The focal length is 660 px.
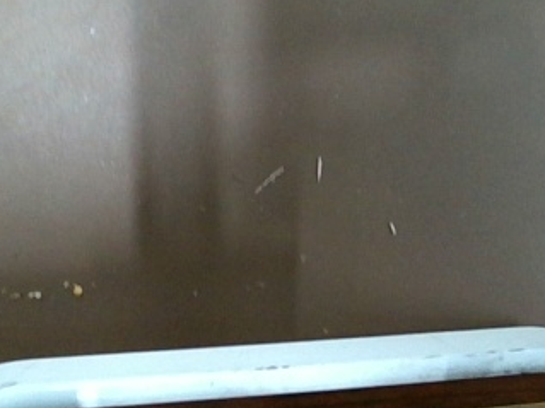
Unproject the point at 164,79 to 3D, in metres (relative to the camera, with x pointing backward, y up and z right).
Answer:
(-0.280, 0.052, -0.045)

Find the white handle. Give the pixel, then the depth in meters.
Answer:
(255, 371), 0.159 meters

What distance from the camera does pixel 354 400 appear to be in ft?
0.69

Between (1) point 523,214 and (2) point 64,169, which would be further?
(1) point 523,214

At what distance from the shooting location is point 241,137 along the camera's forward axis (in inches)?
11.48

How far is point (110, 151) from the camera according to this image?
286mm

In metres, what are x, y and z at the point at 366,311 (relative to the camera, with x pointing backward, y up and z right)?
(-0.325, -0.054, 0.047)

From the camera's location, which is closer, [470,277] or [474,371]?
[474,371]

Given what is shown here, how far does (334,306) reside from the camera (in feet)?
1.06

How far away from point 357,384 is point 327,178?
15.0 cm

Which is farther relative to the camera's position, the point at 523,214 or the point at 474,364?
the point at 523,214

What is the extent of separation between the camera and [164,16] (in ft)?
0.89

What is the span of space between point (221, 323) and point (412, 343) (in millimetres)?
161

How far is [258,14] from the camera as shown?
27.7 cm

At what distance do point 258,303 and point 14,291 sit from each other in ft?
0.37

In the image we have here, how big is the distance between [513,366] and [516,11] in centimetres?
18.0

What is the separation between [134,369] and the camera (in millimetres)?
162

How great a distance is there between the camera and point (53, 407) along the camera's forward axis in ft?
0.52
